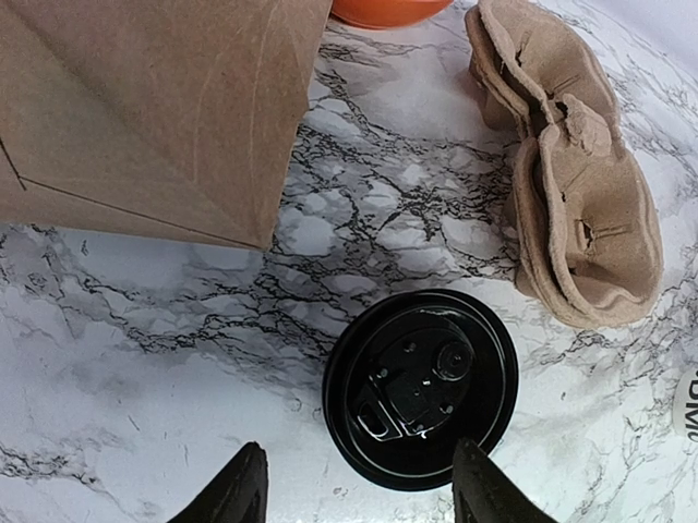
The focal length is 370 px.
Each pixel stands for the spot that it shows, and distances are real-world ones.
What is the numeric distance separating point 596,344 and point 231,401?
22.5 centimetres

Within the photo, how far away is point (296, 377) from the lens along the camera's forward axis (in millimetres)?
168

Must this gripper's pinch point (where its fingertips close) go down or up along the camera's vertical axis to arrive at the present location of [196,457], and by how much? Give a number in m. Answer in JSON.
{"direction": "down", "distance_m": 0.037}

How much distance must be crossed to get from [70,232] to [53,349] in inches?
2.46

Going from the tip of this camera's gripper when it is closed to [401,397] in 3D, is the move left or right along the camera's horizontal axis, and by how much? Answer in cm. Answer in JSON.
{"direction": "right", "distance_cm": 2.0}

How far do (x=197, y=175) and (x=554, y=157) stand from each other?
0.18 metres

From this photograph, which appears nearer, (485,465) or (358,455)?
(485,465)

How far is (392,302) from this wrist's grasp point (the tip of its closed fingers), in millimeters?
69

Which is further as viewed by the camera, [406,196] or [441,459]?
[406,196]

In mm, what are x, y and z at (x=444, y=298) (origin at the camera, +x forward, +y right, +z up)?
(152, 37, -12)

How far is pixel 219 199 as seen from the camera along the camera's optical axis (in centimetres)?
7.7

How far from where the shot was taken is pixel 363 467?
136 millimetres

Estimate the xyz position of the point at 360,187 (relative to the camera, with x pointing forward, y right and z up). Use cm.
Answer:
(19.4, 0.3, 4.3)

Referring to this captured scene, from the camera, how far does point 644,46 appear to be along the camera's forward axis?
32.9 cm

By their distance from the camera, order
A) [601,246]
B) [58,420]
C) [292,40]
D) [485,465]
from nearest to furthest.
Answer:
[485,465] < [292,40] < [58,420] < [601,246]

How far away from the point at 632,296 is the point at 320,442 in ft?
0.58

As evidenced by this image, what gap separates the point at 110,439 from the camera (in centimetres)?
14.1

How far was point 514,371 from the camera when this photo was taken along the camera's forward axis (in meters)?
0.16

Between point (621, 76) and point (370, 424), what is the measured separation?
1.354 feet

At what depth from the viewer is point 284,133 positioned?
0.395 feet

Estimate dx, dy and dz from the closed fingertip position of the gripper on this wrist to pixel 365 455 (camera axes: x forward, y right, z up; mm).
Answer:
(46, 3, -24)

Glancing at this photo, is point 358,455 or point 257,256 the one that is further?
point 257,256

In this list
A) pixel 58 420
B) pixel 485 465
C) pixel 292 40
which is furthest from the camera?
pixel 58 420

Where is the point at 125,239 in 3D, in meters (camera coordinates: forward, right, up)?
(0.163, -0.117, 0.015)

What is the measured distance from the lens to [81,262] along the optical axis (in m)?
0.15

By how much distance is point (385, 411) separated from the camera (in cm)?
15.7

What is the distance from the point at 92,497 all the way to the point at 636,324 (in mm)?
367
